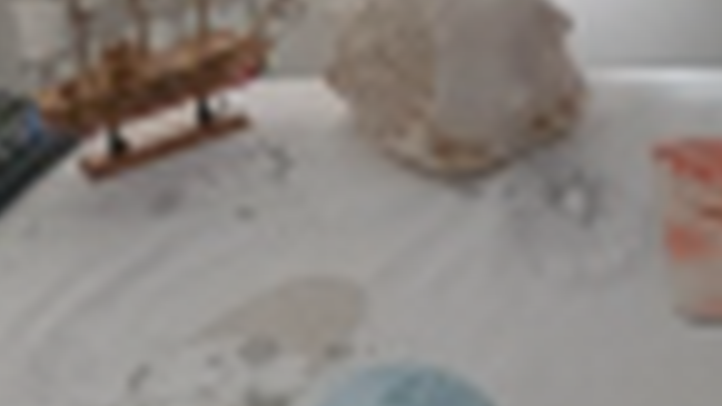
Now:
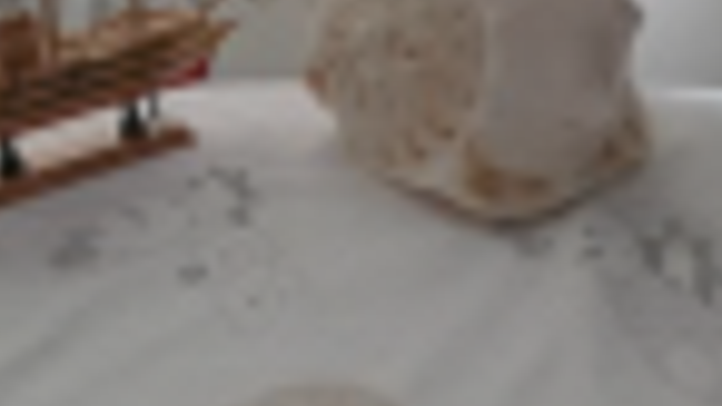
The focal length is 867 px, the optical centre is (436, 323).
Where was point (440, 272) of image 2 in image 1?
[405, 209]
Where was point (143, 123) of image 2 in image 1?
[213, 114]
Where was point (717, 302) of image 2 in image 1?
[593, 225]
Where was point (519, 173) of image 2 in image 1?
[465, 142]
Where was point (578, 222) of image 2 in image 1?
[507, 174]
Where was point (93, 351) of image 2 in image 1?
[179, 262]
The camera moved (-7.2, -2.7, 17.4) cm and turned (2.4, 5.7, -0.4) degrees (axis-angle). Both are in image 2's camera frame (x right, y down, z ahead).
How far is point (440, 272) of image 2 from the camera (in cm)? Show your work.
In image 1: (405, 209)
Lens distortion: small
Corrected for the turn = (405, 209) rotated by (-2.4, -5.7, 0.4) degrees = (319, 244)
Parallax in x = 319 − 440 = -121 px
Pixels from centre = 319 − 436 = -117 px
Depth = (focal length × move right − pixels from centre × move ahead) ÷ parallax = (867 × (-7.2) − (-117) × 17.4) ÷ (-121) = (-6242.4 − (-2035.8)) ÷ (-121) = -4206.6 ÷ (-121) = 34.8 cm
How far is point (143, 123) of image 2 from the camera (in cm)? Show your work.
In image 1: (213, 114)
Lens distortion: too large to triangulate
Depth by eye ≈ 43.9 cm
